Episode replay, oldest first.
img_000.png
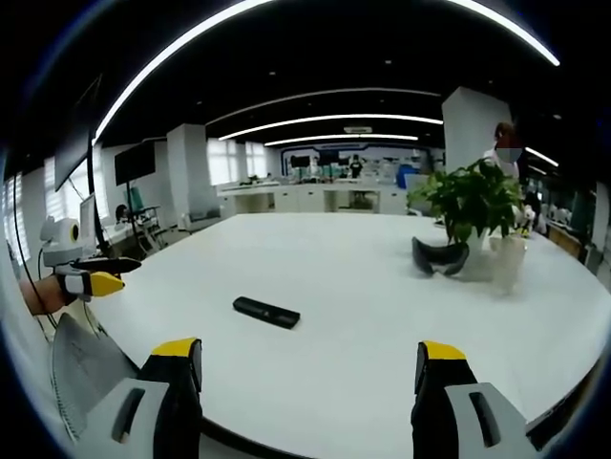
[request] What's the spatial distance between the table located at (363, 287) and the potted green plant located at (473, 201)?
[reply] Roughly 14.5 inches.
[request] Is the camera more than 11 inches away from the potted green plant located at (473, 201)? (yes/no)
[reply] yes
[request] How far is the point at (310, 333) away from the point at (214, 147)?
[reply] approx 153.6 inches
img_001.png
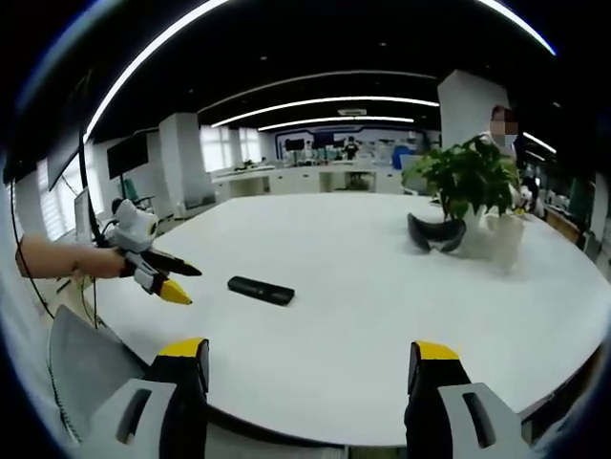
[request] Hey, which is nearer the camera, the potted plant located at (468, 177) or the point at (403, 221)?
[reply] The potted plant located at (468, 177), it seems.
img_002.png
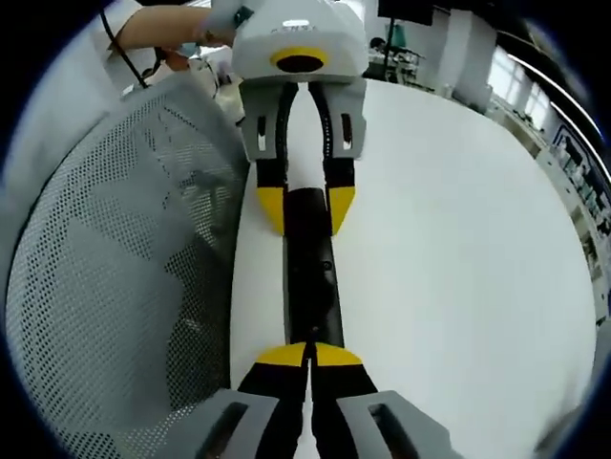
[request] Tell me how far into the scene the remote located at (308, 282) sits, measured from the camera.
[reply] 6.7 inches or so.
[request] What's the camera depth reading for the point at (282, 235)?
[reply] About 7.8 inches from the camera.
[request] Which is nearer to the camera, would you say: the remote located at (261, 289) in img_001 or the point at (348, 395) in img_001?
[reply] The point at (348, 395) in img_001 is closest.
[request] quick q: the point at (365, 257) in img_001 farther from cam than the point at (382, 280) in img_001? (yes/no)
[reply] yes
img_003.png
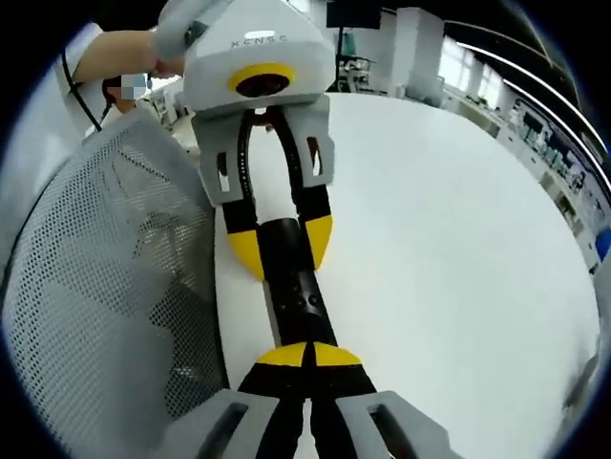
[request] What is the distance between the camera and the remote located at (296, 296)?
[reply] 6.4 inches from the camera.
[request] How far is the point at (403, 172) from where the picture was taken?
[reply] The depth is 10.9 inches.
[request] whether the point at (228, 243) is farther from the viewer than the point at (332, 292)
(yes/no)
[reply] yes
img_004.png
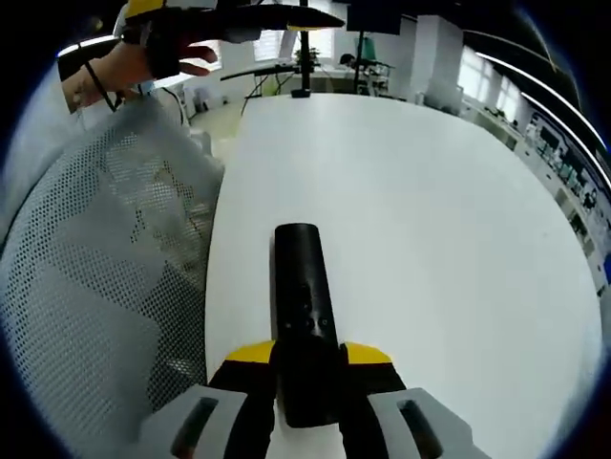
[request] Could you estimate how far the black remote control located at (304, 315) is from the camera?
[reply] The depth is 4.8 inches.
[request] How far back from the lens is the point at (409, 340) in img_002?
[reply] Looks like 5.7 inches.
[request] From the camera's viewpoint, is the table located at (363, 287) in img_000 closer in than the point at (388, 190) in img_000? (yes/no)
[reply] yes
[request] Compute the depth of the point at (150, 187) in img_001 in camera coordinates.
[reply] Roughly 97.4 inches from the viewpoint.
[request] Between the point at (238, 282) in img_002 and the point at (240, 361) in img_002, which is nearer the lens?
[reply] The point at (240, 361) in img_002 is in front.
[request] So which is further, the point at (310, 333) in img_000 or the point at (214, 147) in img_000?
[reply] That would be the point at (214, 147) in img_000.
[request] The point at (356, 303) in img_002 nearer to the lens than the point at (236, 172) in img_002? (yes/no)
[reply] yes
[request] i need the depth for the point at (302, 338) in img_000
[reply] Its depth is about 12.9 inches.
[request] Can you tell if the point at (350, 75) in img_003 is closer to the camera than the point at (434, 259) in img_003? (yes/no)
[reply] no
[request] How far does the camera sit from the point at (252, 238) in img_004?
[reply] About 7.4 inches.
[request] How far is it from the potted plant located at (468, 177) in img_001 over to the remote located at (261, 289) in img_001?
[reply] My estimate is 22.0 inches.
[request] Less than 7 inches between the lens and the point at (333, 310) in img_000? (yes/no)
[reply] no
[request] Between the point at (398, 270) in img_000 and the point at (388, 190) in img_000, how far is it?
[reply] 76.1 inches
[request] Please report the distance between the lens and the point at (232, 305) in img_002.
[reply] It's about 6.5 inches away.
